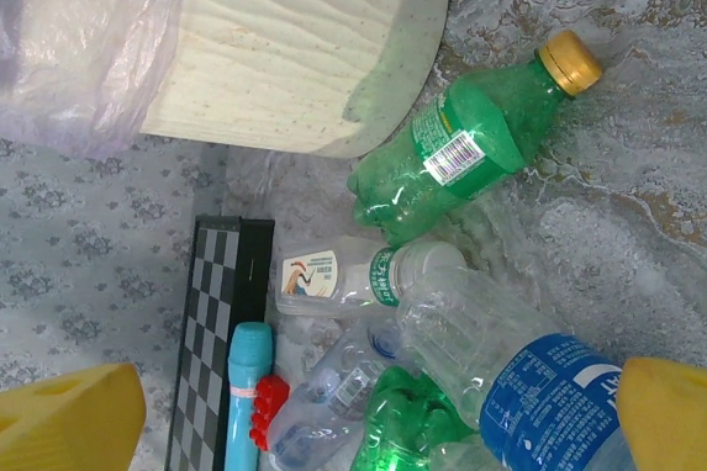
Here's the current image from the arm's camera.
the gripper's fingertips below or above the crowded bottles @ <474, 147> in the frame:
below
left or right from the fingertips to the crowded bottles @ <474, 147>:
right
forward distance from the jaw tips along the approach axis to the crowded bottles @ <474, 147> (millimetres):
165
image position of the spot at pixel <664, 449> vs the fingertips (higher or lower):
lower
